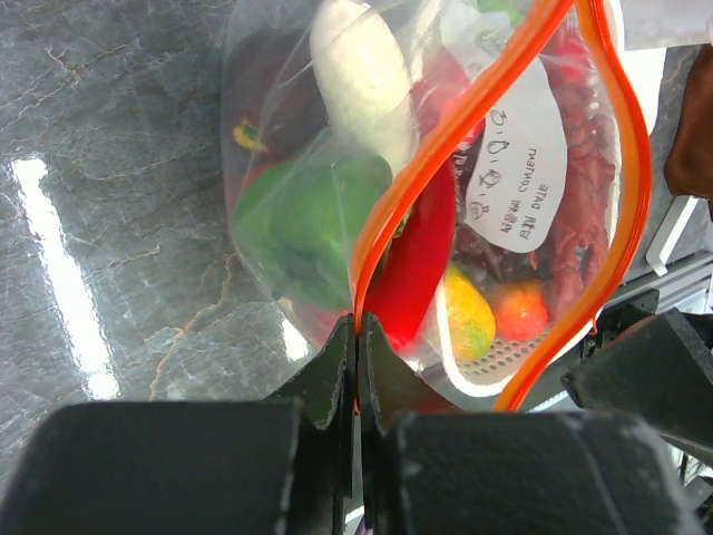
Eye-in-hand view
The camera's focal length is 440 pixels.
is the surface at (236, 126) further away than 700 mm from cam
Nope

is the surface at (464, 178) further away than 200 mm from cam
Yep

is the surface at (26, 46) further away than 390 mm from cam
Nope

is the surface at (70, 370) further away than 190 mm from cam
Yep

is the surface at (69, 292) further away than 480 mm from cam
Nope

